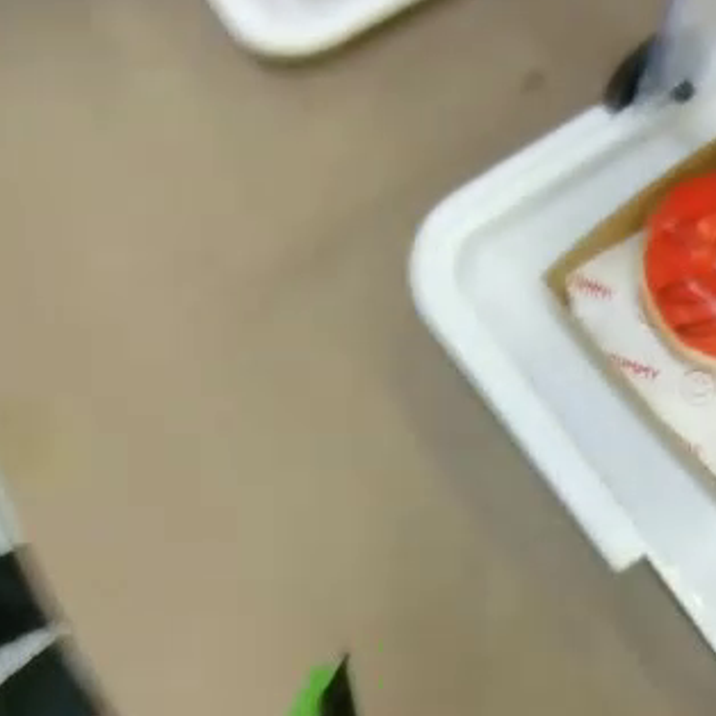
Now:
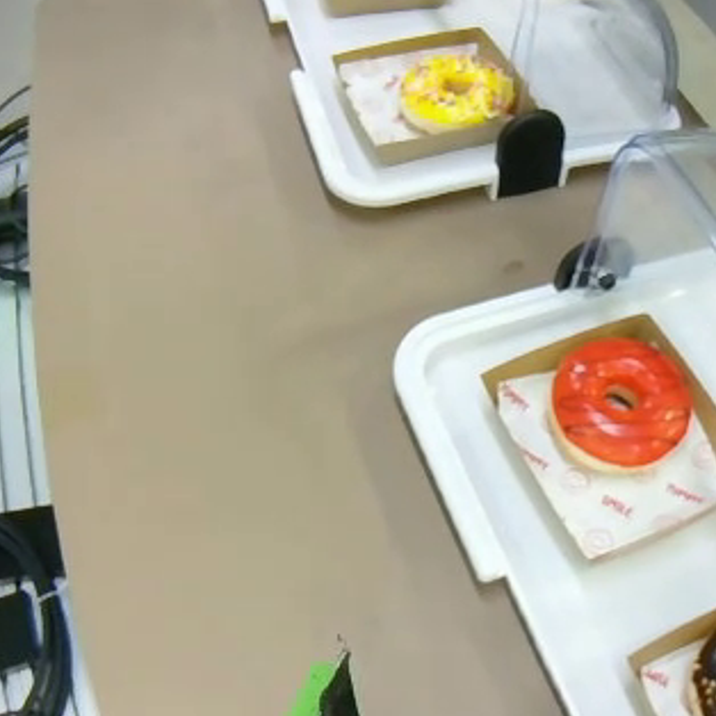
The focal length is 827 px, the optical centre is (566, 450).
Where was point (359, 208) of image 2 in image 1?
[295, 60]
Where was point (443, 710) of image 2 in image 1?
out of view
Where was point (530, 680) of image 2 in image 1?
[696, 666]
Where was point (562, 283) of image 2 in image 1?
[617, 104]
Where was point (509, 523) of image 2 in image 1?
[627, 472]
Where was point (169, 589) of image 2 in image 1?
[216, 668]
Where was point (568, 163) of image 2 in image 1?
out of view
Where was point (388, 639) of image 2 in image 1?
[508, 661]
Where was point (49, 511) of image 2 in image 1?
hidden
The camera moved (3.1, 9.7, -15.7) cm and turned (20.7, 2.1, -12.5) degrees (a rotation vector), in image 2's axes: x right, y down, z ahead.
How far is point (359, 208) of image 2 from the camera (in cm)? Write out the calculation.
In image 1: (295, 60)
Lens distortion: too large to triangulate
Depth: about 60.4 cm
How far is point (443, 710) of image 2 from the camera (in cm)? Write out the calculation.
In image 1: out of view, so can't triangulate
Depth: about 44.8 cm
